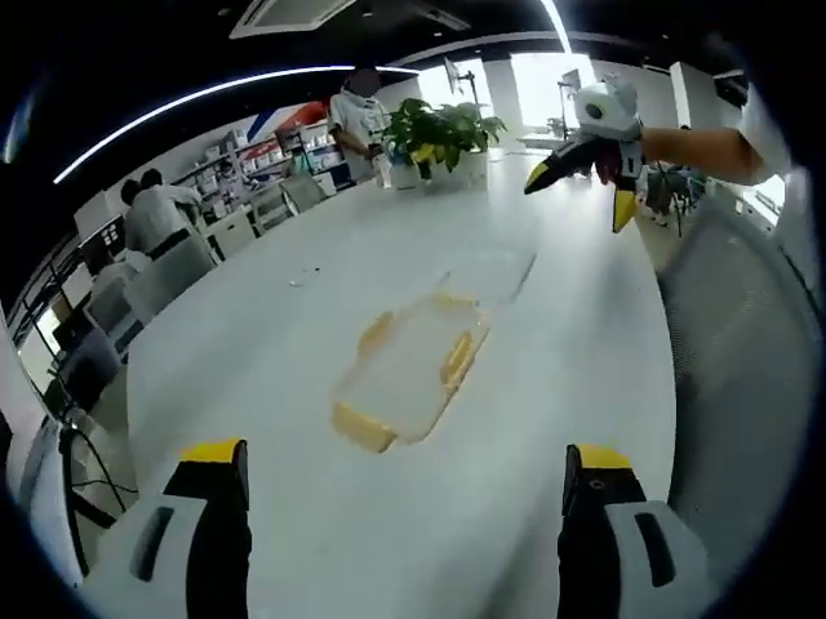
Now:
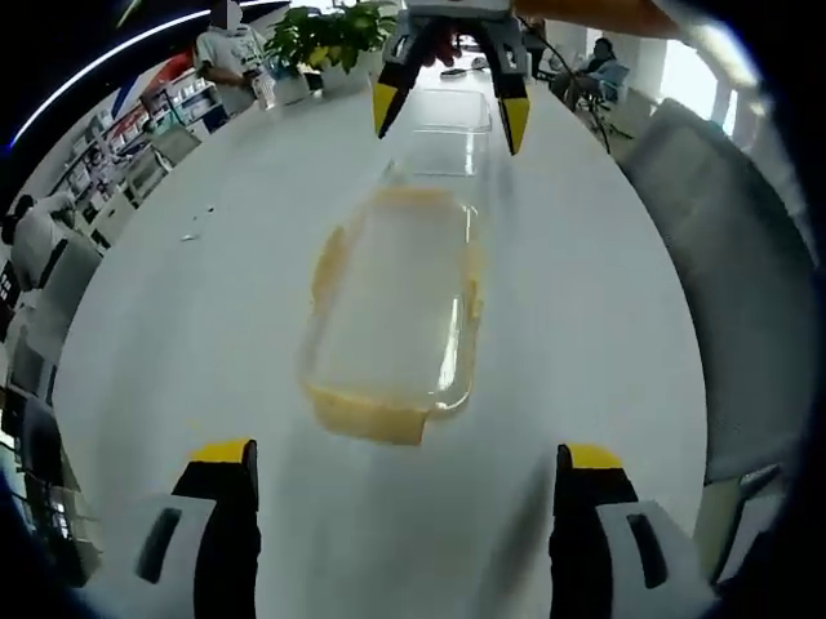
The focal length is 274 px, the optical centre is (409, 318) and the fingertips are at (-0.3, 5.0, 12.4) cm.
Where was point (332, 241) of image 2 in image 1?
[381, 319]
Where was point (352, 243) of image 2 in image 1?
[398, 324]
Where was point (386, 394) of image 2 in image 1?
[379, 419]
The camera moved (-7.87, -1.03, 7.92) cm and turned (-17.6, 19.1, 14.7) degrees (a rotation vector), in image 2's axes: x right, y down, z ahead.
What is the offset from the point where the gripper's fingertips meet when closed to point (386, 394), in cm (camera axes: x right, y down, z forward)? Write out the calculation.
Match in image 1: (379, 419)
Lens distortion: small
Without the rotation = (379, 419) rotated by (17.6, -19.1, -14.7) degrees = (303, 351)
Disparity in x = 303 − 386 = -83 px
Pixels from centre = 303 − 409 = -106 px
Depth = (focal length × move right − pixels from centre × move ahead) ÷ disparity = (274 × (-7.87) − (-106) × 7.92) ÷ (-83) = (-2156.38 − (-839.52)) ÷ (-83) = -1316.86 ÷ (-83) = 15.9 cm
Right of the camera = (x − centre x) × depth ÷ focal length = (386 − 409) × 15.9 ÷ 274 = -1.3 cm
Down from the camera = (y − centre y) × depth ÷ focal length = (394 − 318) × 15.9 ÷ 274 = 4.4 cm
From the fingertips = (right, down, depth) − fingertips = (-1.3, 4.4, 15.9) − (-0.3, 5.0, 12.4) = (-1.0, -0.6, 3.5) cm
Between the fingers? no
